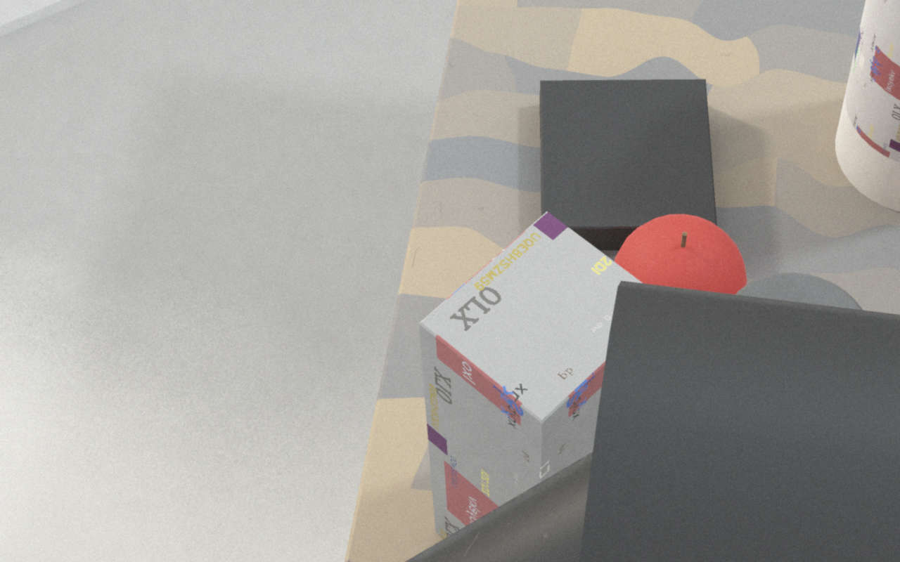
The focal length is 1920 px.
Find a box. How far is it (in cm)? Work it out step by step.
Pixel: (624, 154)
Opposite edges: (541, 165), (712, 164)
Span in the image = √((712 − 541)² + (165 − 164)²) = 171 px
Physical span ≈ 9.1 cm
Depth = focal length × physical span ÷ span in the image = 1920 × 9.1 ÷ 171 = 102.2 cm
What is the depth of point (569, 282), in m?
0.786
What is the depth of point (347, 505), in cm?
175.0
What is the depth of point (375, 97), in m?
2.017
